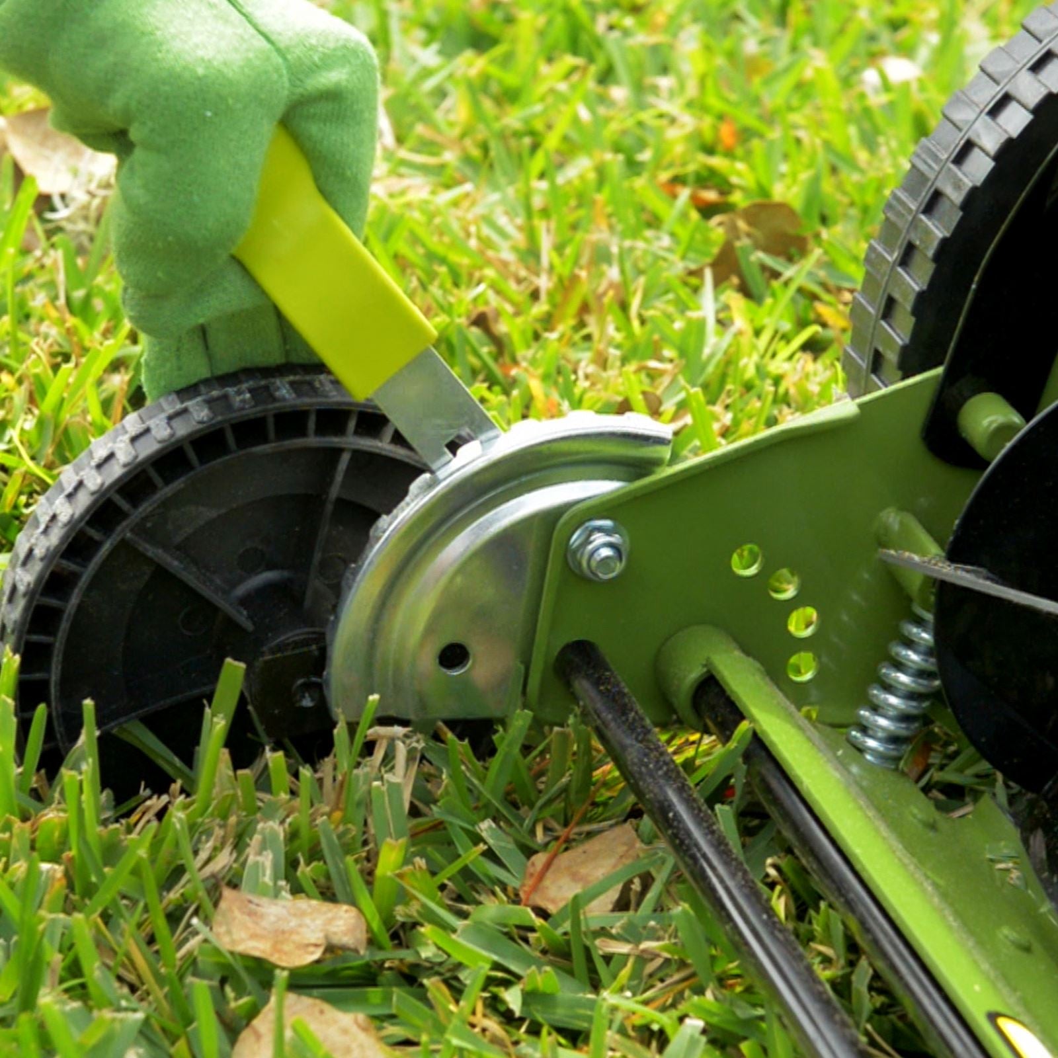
would the silver hex bolt be more than 0.83 centimetres across
Answer: Yes.
I'm about to grab the yellow-green adjustment lever. How wide is it?
Answer: Approx. 3.3 centimetres.
Before I do anything, I need to know how wide the coiled metal spring is.
Answer: Approx. 2.0 centimetres.
Determine the distance from the coiled metal spring @ (899, 695) to the yellow-green adjustment lever @ (352, 308).
Answer: Approx. 23.0 centimetres.
